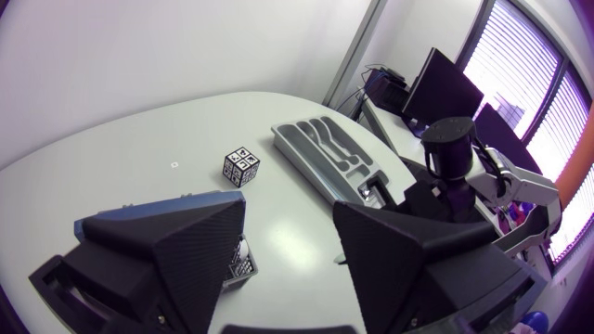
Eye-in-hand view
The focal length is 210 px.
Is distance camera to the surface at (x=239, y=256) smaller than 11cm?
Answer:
No
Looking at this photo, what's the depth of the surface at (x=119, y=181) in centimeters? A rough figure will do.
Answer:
37cm
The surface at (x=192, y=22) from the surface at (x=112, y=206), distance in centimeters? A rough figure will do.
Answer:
54cm
